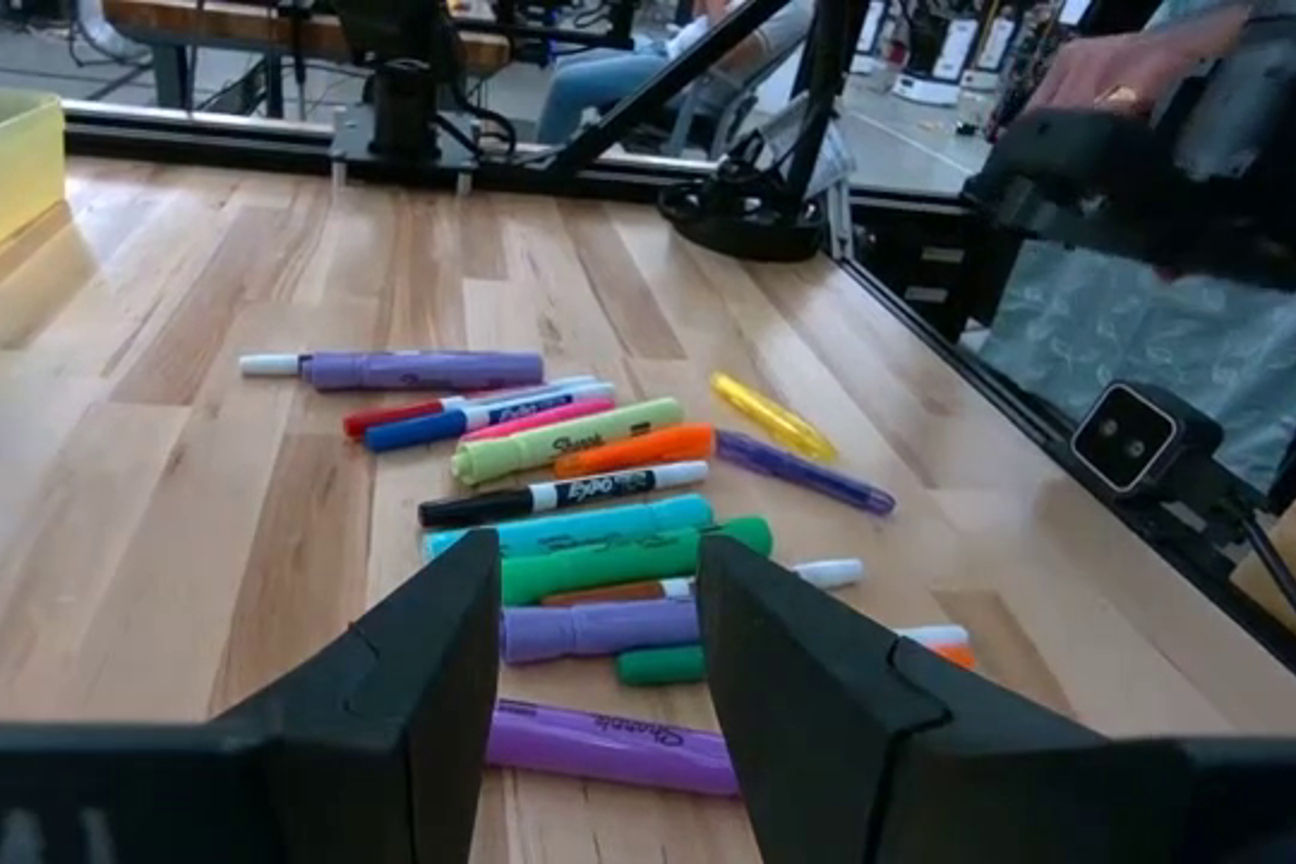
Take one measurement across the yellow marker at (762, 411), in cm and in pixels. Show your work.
Actual span ≈ 8.1 cm
Edges: (713, 379), (833, 459)
Span in pixels = √((833 − 713)² + (459 − 379)²) = 144 px
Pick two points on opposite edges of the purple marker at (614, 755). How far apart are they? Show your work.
Actual span ≈ 1.8 cm
Edges: (611, 781), (620, 717)
Span in pixels = √((620 − 611)² + (781 − 717)²) = 65 px
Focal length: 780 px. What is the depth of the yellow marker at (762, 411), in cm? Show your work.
Depth = focal length × actual span ÷ span in pixels = 780 × 8.1 ÷ 144 = 43.9 cm
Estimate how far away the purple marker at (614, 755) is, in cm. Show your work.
Depth = focal length × actual span ÷ span in pixels = 780 × 1.8 ÷ 65 = 21.6 cm
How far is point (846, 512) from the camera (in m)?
0.365
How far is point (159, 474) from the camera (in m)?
0.328
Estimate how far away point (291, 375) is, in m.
0.406
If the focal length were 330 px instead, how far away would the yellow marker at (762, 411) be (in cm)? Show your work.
Depth = focal length × actual span ÷ span in pixels = 330 × 8.1 ÷ 144 = 18.6 cm
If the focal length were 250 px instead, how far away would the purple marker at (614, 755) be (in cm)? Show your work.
Depth = focal length × actual span ÷ span in pixels = 250 × 1.8 ÷ 65 = 6.9 cm
